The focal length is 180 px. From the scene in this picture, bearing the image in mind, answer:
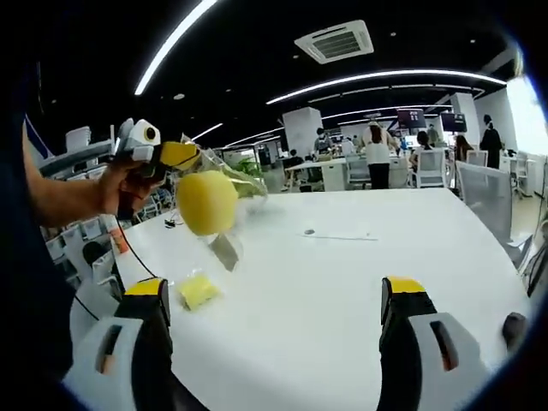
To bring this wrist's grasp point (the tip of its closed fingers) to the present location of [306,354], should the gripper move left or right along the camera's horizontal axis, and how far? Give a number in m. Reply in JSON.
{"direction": "right", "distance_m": 0.037}

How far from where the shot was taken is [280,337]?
25.0 cm

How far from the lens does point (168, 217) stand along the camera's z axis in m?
1.39

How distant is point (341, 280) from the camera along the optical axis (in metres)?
0.37

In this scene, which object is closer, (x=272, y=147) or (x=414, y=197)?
(x=414, y=197)

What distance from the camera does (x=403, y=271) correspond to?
317 mm

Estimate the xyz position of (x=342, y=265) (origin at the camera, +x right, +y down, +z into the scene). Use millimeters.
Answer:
(172, 160, 416)

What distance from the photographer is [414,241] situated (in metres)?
0.41

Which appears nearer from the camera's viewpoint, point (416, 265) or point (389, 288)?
point (389, 288)

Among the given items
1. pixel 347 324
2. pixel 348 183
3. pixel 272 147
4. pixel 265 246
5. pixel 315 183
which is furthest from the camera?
pixel 272 147

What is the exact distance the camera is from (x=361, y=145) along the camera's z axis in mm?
2576

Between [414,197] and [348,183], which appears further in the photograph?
[348,183]

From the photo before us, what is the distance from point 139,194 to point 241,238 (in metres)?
0.52

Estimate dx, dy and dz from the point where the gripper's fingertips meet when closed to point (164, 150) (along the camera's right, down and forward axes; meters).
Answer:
(-0.151, -0.122, 0.064)

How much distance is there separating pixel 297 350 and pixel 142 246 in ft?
3.25

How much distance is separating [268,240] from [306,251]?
6.84 inches

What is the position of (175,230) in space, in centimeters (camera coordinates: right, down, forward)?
(-61.3, 17.2, 98.8)

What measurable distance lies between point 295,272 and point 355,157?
3.07 metres

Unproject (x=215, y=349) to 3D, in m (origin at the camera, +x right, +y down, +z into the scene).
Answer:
(-0.107, 0.263, 0.230)

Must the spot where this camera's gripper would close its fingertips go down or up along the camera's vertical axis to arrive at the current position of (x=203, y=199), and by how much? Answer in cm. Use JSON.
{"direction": "up", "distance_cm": 5.8}

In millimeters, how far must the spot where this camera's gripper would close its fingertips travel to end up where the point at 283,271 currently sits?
349

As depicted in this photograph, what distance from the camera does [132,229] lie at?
1.26 meters

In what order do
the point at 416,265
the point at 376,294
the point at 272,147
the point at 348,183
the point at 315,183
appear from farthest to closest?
the point at 272,147 > the point at 315,183 > the point at 348,183 > the point at 416,265 > the point at 376,294

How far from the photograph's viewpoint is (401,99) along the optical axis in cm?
396.6

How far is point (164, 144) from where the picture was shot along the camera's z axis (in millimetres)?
190

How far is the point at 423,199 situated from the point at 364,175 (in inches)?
95.13

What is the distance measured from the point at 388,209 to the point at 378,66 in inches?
140.33
